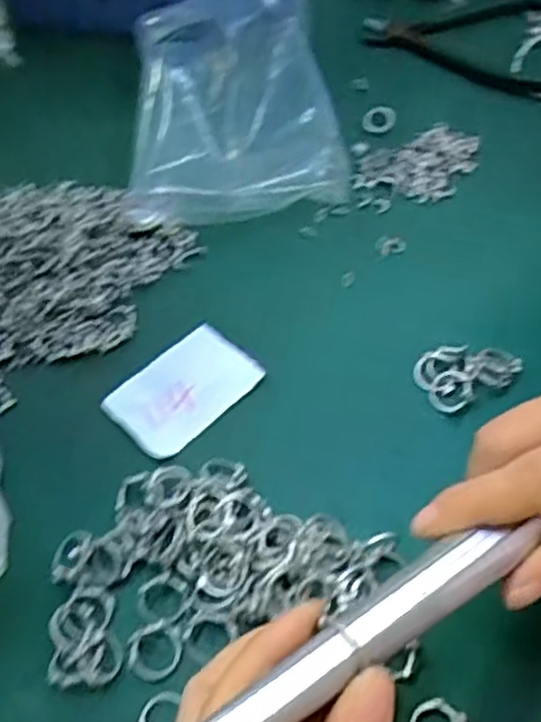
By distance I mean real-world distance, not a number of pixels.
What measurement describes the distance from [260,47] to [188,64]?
1.98 inches

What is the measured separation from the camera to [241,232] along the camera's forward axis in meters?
0.439

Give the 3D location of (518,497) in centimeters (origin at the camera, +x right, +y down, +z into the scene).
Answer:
(8.4, 4.6, 24.6)

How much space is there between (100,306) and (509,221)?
0.255 metres

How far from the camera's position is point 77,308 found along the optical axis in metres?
0.408

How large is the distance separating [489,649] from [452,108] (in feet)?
1.142

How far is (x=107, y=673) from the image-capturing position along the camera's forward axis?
0.990 feet

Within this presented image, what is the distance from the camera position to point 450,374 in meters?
0.375

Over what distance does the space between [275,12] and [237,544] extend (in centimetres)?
34.6

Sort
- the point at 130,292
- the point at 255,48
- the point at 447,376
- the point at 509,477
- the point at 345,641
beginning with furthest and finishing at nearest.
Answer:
the point at 255,48 > the point at 130,292 > the point at 447,376 > the point at 509,477 > the point at 345,641

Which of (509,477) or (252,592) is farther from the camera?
(252,592)

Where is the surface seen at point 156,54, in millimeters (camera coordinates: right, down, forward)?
(-79, -212, 486)

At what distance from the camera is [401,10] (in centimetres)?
53.7

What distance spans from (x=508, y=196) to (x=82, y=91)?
1.312 feet

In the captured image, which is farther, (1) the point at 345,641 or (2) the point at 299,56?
(2) the point at 299,56

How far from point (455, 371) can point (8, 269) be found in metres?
0.259

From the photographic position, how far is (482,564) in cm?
24.3

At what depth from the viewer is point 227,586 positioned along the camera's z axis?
315 millimetres

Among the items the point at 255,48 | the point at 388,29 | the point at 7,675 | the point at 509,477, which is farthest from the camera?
the point at 388,29

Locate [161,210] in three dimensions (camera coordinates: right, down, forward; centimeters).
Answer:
(-6.7, -9.3, 43.6)

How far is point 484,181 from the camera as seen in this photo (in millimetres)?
459

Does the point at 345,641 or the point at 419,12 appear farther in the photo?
the point at 419,12

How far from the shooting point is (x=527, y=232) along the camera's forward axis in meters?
0.441
